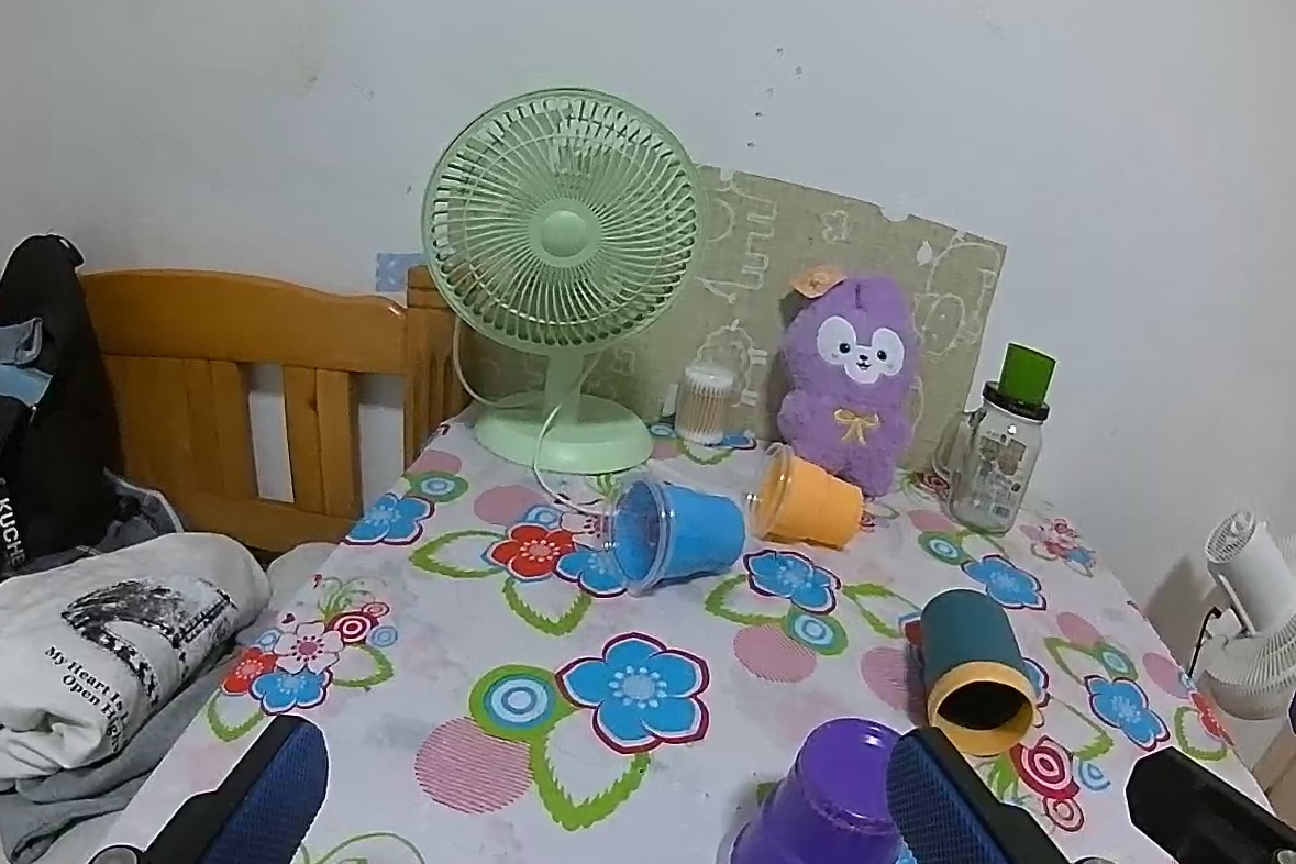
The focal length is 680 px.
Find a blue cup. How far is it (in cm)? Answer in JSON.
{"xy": [665, 531], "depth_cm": 41.8}
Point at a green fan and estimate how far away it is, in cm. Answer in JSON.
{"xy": [562, 209], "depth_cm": 45.2}
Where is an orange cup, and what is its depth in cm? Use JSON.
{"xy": [800, 501], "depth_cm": 50.2}
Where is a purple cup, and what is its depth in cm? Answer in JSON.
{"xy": [812, 859], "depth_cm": 22.0}
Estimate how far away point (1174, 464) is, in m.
0.670
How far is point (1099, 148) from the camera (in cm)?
52.0
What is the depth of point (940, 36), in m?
0.501
